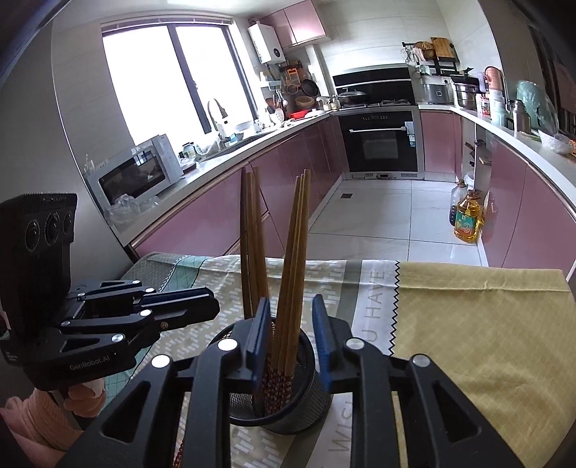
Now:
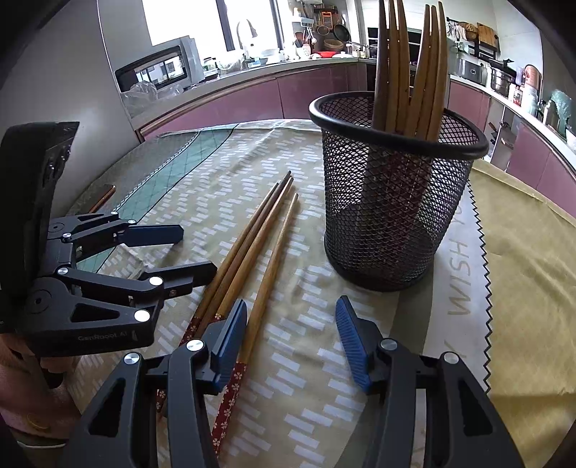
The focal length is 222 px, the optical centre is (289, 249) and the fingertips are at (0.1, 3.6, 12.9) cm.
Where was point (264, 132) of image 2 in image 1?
[222, 276]
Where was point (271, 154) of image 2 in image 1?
[226, 305]
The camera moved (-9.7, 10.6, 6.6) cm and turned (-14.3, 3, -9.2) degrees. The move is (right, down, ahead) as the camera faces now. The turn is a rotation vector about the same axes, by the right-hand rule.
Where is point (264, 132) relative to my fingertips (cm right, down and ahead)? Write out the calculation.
Same point in image 1: (222, 276)
Lens distortion: too large to triangulate
Estimated depth: about 29.2 cm
Right of the camera: about -3.6 cm
Down from the camera: about -17.2 cm
From the fingertips = (right, down, depth) - fingertips = (-3.6, -17.2, 29.2) - (0.1, 3.6, 12.9) = (-3.7, -20.8, 16.3) cm
Would closing now pinch that exact spot? no
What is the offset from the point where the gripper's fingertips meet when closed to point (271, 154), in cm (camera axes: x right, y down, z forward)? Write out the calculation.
Same point in image 1: (226, 305)
Lens distortion: too large to triangulate
Estimated depth: about 25.8 cm
Right of the camera: about -2.3 cm
Down from the camera: about -11.8 cm
From the fingertips = (right, down, depth) - fingertips = (-2.3, -11.8, 25.8) - (0.1, 3.6, 12.9) = (-2.4, -15.4, 12.9) cm
Would closing now pinch that exact spot? no
